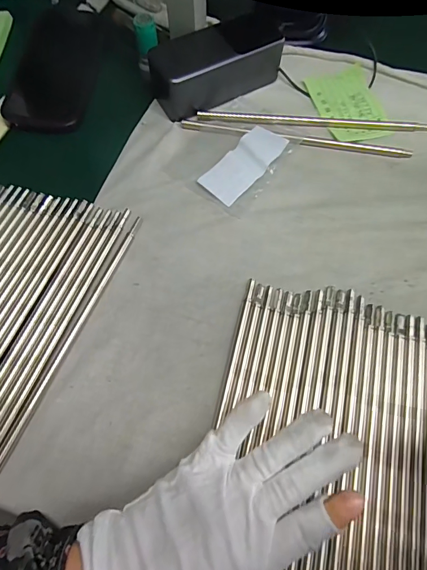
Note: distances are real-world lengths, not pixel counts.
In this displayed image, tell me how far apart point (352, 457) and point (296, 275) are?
0.146 meters

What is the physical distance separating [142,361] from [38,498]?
11.2 centimetres

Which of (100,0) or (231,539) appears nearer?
(231,539)

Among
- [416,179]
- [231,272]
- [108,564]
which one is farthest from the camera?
[416,179]

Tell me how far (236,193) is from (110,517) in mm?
265

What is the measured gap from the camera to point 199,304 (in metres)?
0.315

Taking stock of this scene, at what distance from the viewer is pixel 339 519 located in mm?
217

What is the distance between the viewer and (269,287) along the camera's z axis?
1.036 feet

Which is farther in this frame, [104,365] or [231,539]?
[104,365]

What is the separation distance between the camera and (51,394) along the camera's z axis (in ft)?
0.928

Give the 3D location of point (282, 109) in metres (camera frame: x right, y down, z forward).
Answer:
(0.072, -0.184, 0.400)

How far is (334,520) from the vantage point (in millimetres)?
217

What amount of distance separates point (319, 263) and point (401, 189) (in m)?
0.118

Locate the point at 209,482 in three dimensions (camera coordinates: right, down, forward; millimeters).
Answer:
(-2, 114, 222)

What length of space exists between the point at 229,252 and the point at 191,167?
0.095 m

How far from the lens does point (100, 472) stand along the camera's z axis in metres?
0.263

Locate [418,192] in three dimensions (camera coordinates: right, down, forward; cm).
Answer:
(19.2, -8.7, 35.9)

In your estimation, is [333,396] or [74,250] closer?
[333,396]

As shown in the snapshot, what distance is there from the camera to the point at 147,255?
0.332 m

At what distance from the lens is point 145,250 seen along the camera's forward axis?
334mm

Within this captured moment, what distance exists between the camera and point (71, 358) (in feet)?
0.963

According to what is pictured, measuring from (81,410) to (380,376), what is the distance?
222mm

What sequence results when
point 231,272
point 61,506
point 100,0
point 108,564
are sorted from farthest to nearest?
point 100,0 > point 231,272 > point 61,506 > point 108,564
